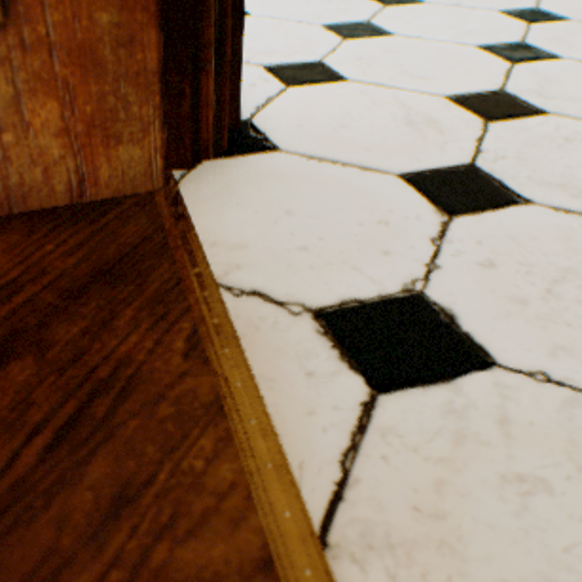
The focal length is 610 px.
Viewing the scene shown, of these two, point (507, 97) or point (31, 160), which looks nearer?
point (31, 160)

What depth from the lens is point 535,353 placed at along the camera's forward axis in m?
0.70

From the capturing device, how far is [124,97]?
0.85 meters

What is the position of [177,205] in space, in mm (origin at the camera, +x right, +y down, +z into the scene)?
(-173, -121, 901)

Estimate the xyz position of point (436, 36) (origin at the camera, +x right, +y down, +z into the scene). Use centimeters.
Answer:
(37, -65, 176)

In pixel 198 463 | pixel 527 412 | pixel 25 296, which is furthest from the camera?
pixel 25 296

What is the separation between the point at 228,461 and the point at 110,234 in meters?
0.43

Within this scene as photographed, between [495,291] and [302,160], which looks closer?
[495,291]

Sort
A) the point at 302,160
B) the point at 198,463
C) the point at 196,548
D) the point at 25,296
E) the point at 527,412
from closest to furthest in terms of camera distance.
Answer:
the point at 196,548, the point at 198,463, the point at 527,412, the point at 25,296, the point at 302,160

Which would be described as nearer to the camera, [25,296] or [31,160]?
[25,296]

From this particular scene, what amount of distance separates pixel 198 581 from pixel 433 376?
0.34m

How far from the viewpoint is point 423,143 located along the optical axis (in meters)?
1.17

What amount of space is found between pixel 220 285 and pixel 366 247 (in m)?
0.22

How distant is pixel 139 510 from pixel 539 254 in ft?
2.12

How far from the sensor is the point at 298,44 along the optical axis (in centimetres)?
163

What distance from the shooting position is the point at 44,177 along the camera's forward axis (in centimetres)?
85

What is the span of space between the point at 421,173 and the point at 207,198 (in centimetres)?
36

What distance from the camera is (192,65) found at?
923mm

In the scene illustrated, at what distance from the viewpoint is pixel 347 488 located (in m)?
0.52

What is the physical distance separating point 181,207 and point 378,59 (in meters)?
0.86

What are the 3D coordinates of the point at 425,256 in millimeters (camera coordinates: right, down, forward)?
(173, -39, 851)

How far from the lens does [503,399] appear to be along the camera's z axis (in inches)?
25.1

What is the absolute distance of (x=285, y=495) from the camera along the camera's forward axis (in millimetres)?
503
